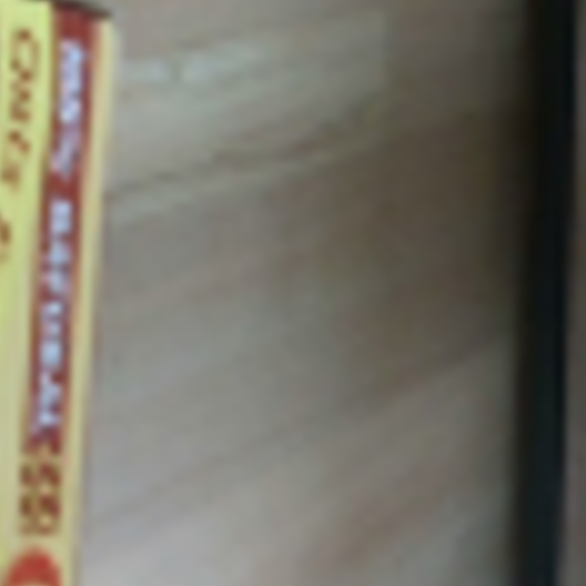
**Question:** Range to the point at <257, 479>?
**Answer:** 16.9 inches.

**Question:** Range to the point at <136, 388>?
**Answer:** 15.1 inches.

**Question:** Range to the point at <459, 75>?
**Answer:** 19.5 inches.

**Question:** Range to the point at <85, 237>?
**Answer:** 8.4 inches.

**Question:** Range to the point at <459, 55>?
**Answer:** 19.4 inches.

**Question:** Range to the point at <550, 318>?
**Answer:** 20.5 inches.

